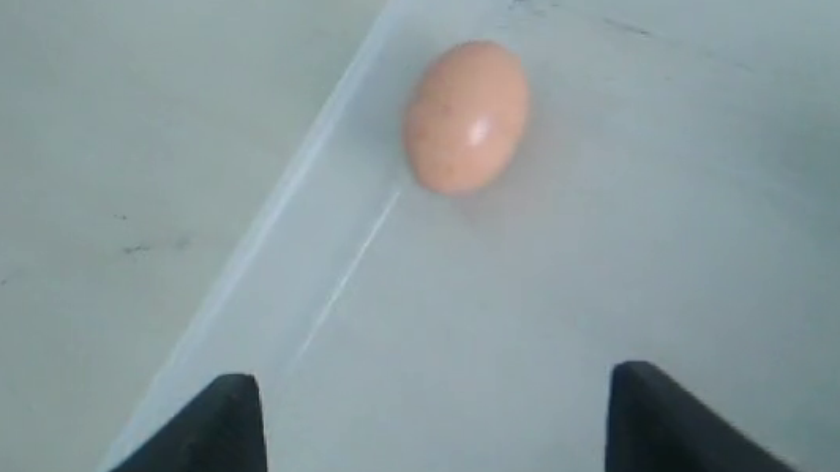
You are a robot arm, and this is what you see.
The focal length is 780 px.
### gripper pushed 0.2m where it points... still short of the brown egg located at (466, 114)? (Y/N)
N

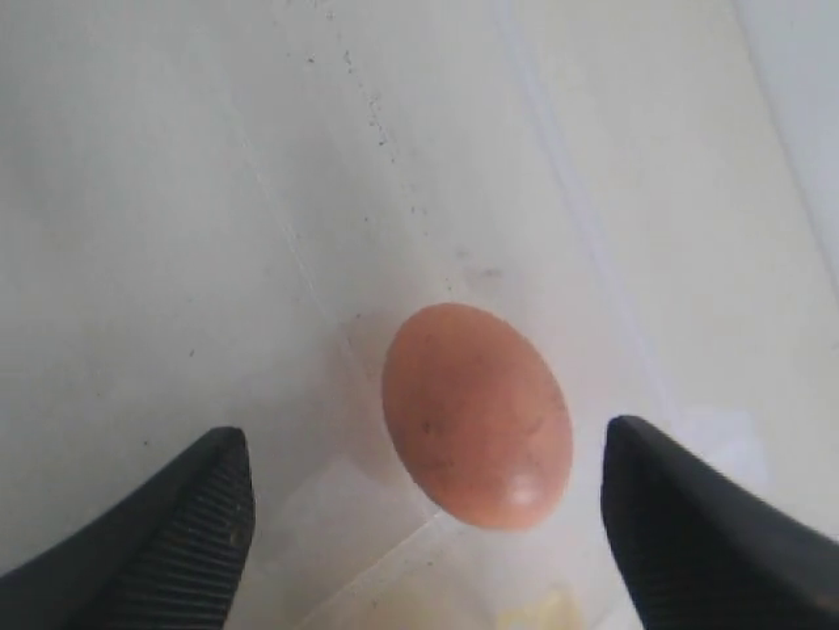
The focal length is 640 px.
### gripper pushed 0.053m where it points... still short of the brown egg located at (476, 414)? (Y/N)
N

